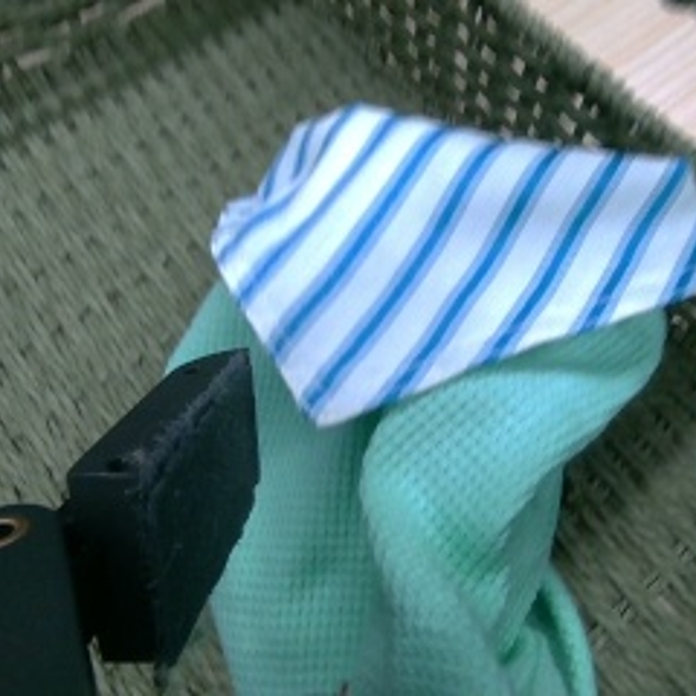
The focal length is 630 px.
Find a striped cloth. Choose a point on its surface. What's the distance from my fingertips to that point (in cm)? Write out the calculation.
Where the fingertips would meet: at (483, 384), depth ≈ 11.2 cm
Striped cloth: at (433, 245), depth ≈ 14.4 cm
Forward = object depth - fingertip depth = 14.4 - 11.2 = 3.2 cm
Right of the fingertips ≈ -0.8 cm
Down from the fingertips ≈ -3.0 cm
Total distance = √(forward² + right² + down²) = √(3.2² + (-0.8)² + (-3.0)²) = 4.5 cm
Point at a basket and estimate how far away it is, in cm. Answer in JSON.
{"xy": [44, 131], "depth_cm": 23.8}
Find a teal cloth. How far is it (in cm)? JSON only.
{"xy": [320, 598], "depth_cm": 14.1}
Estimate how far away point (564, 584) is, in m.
0.173
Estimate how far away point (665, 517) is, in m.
0.179
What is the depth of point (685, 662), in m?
0.165
